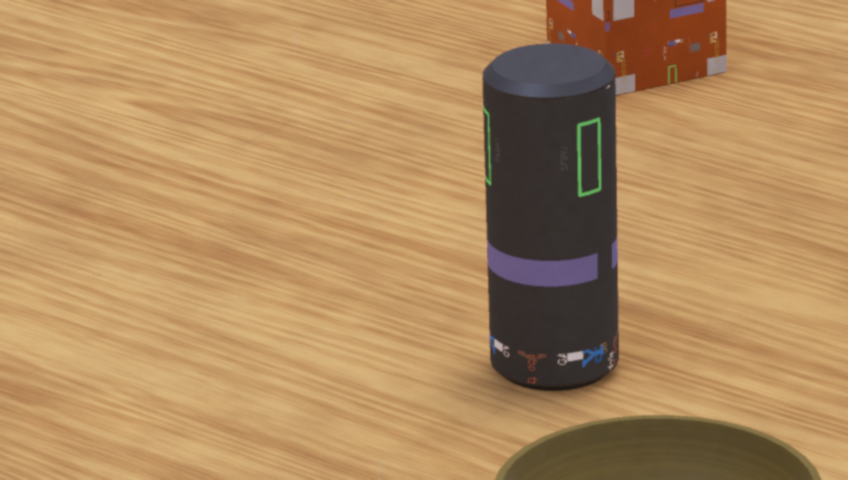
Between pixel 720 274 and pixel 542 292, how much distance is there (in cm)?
14.6

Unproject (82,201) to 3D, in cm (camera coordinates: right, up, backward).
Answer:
(-15.7, 1.8, -168.3)

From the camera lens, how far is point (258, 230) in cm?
164.6

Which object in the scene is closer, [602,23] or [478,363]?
[478,363]

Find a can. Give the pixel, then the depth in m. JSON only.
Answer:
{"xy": [551, 215], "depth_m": 1.451}

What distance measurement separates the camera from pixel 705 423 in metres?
1.371

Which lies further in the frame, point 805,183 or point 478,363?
point 805,183

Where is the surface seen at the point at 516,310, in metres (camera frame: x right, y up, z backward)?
(0.037, -0.028, -1.473)

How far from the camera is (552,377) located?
58.26 inches

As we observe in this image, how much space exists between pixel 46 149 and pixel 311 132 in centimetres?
12.7

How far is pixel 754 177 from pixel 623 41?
0.407 feet

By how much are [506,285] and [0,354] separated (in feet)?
0.730

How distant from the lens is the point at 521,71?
144.6 cm

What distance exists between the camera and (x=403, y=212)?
165.9cm

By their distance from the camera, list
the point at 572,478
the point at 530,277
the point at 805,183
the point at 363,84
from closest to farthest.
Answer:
the point at 572,478
the point at 530,277
the point at 805,183
the point at 363,84

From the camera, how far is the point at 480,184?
5.532 feet

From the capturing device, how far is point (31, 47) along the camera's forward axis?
1869 millimetres

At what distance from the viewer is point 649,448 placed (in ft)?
4.514
